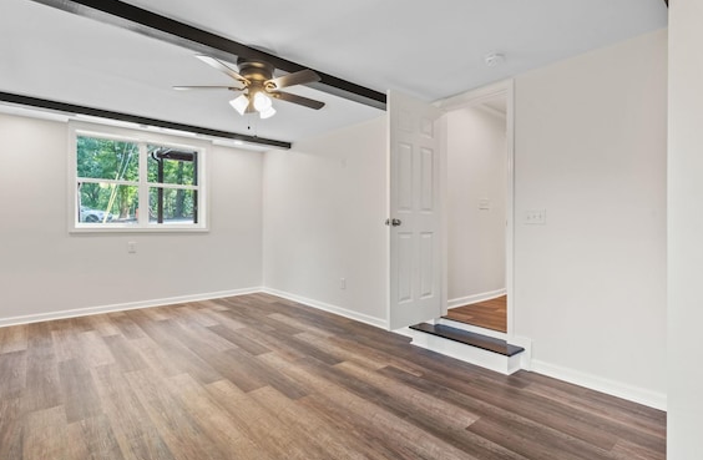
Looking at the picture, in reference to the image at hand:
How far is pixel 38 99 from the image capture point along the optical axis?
152 inches

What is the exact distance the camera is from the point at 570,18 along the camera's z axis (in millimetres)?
2139

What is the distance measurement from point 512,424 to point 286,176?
15.1 ft

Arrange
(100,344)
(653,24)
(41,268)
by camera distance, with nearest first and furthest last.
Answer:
(653,24) < (100,344) < (41,268)

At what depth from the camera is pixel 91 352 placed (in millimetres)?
3408

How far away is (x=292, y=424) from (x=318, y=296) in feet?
9.84

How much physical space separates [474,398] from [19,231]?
201 inches

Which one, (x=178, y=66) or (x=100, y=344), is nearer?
(x=178, y=66)

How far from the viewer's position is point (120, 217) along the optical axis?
507cm

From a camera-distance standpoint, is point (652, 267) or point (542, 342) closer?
point (652, 267)

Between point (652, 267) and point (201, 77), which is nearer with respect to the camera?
point (652, 267)

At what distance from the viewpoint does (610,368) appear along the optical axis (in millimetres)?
2462

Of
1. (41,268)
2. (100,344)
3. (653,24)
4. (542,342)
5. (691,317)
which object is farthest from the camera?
(41,268)

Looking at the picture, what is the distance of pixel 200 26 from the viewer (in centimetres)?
238

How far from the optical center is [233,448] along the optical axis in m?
1.95

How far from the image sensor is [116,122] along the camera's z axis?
14.8 feet

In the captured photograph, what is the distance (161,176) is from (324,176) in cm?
239

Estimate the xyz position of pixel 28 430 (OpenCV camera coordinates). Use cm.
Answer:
(-180, 112, 213)

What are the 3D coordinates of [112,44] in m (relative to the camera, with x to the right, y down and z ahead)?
(-1.65, -1.29, 2.62)

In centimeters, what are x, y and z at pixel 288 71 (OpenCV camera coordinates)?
(-48, -122, 284)

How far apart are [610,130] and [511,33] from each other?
3.15 feet

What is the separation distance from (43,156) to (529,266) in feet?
17.7

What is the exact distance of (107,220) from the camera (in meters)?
4.99
